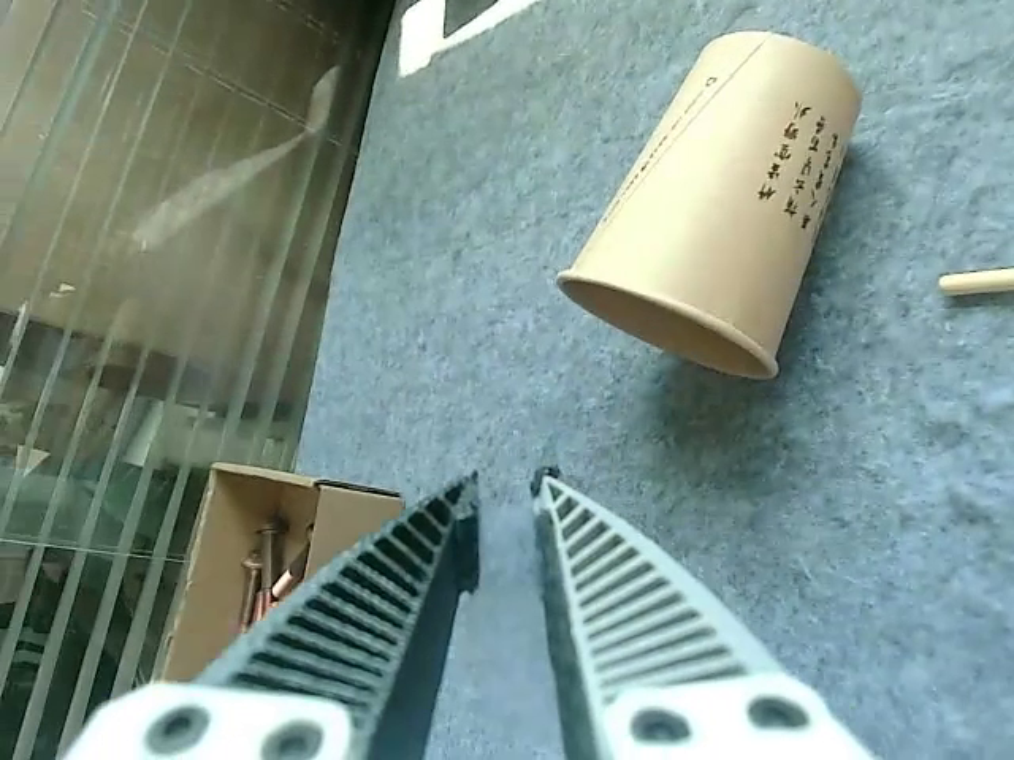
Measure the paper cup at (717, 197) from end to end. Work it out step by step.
Real span ≈ 10.1 cm
Edge pixels: (659, 346), (780, 36)
Apparent span = √((780 - 659)² + (346 - 36)²) = 333 px
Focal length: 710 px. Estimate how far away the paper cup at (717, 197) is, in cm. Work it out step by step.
Depth = focal length · real span / apparent span = 710 · 10.1 / 333 = 21.5 cm
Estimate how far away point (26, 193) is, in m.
0.478
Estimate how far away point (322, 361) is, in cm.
50.1
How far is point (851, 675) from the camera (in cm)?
19.5
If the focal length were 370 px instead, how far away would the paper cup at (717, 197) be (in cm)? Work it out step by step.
Depth = focal length · real span / apparent span = 370 · 10.1 / 333 = 11.2 cm
